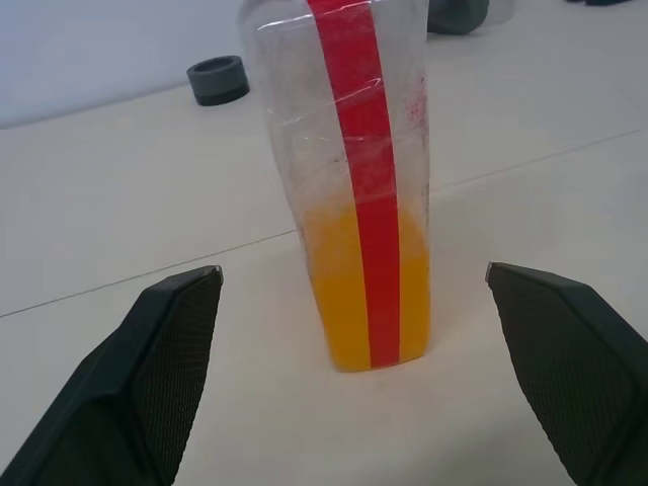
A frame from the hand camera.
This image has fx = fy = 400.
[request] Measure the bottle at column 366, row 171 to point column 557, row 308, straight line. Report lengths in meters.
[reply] 0.063m
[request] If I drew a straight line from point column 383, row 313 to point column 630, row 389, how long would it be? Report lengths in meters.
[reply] 0.091m
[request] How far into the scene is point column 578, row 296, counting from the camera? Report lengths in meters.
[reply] 0.073m
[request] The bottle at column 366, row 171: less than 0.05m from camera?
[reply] No
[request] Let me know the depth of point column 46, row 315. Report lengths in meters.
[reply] 0.228m
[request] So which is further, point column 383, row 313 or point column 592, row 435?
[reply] Point column 383, row 313
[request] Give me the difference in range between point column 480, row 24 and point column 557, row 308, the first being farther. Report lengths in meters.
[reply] 0.410m
